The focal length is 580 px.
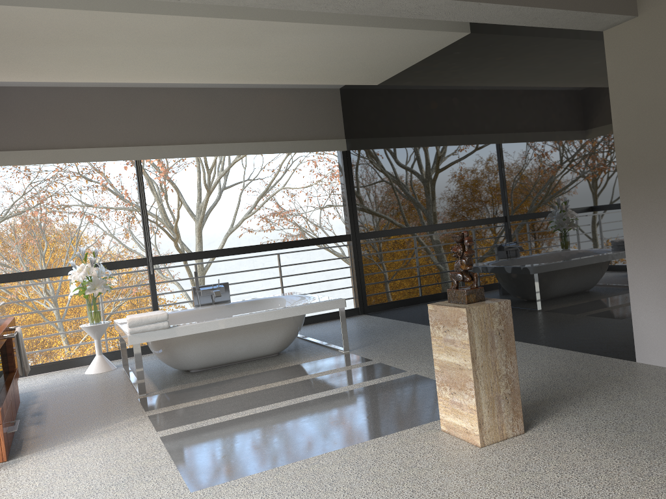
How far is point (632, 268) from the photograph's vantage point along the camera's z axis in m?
3.98

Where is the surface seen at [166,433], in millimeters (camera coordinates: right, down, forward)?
(-1046, 1192, 3615)

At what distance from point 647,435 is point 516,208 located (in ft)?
8.06

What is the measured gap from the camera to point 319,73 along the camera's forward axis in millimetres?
5974

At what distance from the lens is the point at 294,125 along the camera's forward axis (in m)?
7.29

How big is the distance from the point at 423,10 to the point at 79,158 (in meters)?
4.41

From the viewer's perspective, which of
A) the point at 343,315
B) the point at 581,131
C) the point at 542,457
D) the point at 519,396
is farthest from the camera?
the point at 343,315

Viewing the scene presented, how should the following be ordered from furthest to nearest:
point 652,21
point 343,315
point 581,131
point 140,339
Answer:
point 343,315 > point 140,339 > point 581,131 > point 652,21

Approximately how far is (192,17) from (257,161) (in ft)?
16.4

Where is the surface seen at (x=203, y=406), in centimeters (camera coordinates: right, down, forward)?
(-93, 117, 413)

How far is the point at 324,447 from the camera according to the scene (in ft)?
10.1

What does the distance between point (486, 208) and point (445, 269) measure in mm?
925

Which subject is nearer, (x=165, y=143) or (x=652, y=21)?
(x=652, y=21)

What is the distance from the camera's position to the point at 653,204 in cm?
379

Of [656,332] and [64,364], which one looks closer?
[656,332]

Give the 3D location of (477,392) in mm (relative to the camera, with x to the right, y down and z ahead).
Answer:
(715, 734, 2848)

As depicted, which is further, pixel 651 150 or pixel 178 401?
pixel 178 401

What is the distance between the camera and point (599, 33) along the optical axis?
13.1 ft

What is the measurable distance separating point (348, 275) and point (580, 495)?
7.49 meters

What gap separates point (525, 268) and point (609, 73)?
1.68m

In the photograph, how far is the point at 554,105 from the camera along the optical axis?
175 inches

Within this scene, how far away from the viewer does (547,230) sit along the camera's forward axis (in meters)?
4.63

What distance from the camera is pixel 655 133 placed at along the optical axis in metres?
3.72
